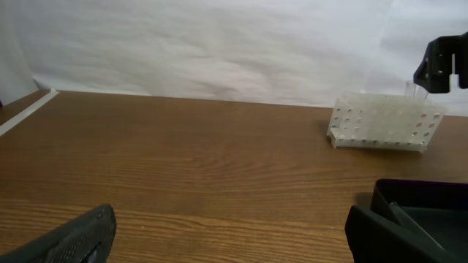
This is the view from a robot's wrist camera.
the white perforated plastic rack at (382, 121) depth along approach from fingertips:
13.6in
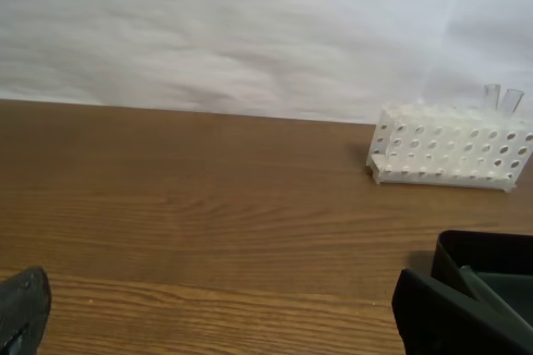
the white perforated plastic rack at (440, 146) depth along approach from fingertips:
13.6in
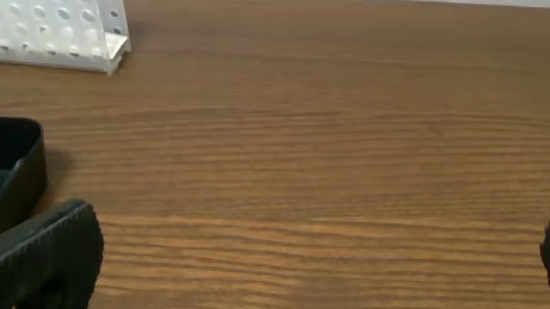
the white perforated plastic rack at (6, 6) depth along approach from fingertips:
13.0in
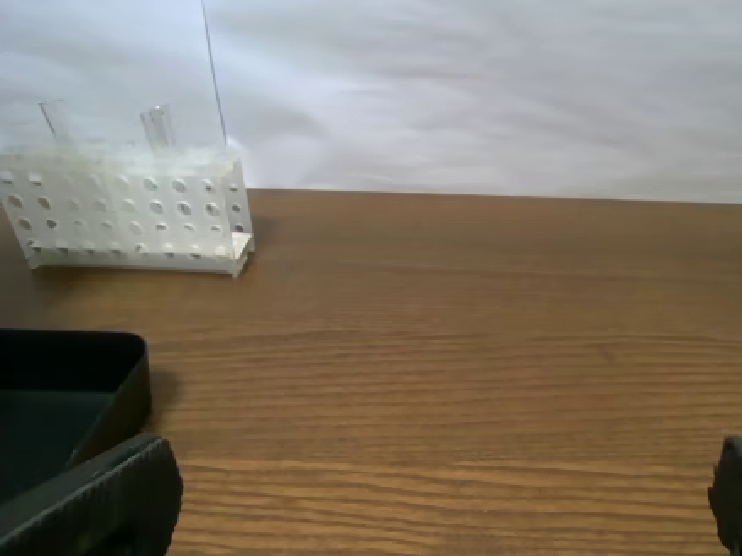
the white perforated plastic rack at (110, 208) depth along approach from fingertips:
13.2in
